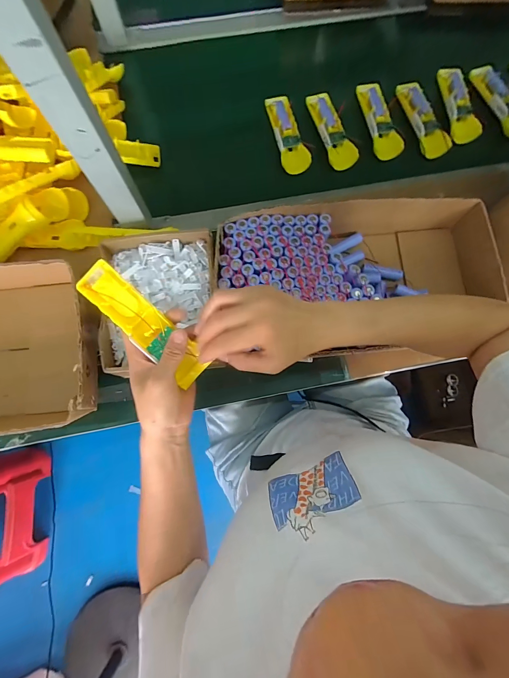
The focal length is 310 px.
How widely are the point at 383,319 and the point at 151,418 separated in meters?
0.26

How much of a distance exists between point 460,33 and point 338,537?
93.6 centimetres

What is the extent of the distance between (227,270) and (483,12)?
2.444 feet

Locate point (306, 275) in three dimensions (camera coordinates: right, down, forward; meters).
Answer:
(0.077, -0.093, 0.454)

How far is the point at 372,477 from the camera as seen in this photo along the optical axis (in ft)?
0.93

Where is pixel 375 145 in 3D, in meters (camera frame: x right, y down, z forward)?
(0.217, -0.346, 0.554)

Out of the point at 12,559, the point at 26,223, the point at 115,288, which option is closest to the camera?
the point at 115,288

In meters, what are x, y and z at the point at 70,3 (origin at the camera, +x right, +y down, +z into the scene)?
(-0.370, -0.675, 0.623)

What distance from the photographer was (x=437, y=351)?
344mm

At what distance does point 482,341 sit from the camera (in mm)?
319

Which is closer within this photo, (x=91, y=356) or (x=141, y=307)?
(x=141, y=307)

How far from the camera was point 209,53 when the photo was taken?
64.7 cm

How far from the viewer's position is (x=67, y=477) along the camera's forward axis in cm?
111.7

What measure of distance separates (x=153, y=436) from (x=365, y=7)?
887 millimetres

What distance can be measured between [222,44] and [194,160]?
0.22 meters

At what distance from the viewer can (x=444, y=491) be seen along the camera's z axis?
235 millimetres

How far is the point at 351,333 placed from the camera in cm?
32.9

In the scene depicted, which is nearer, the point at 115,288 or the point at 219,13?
the point at 115,288

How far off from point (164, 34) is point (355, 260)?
2.006ft

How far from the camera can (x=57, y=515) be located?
42.35 inches

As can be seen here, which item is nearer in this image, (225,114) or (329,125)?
(329,125)

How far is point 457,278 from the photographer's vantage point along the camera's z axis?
1.697ft

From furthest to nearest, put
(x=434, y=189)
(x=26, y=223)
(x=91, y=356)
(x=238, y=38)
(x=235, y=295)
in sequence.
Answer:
(x=238, y=38) → (x=434, y=189) → (x=26, y=223) → (x=91, y=356) → (x=235, y=295)
